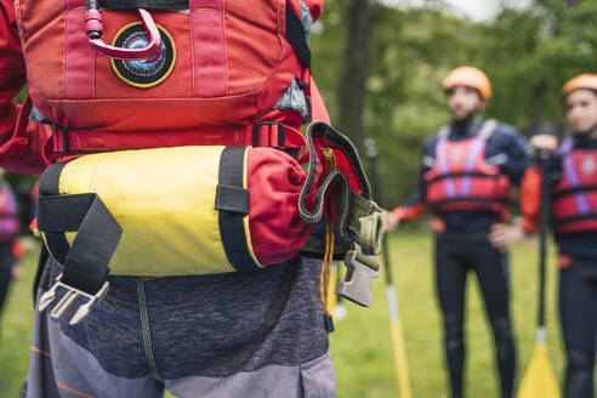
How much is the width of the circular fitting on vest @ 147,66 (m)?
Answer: about 0.085 meters
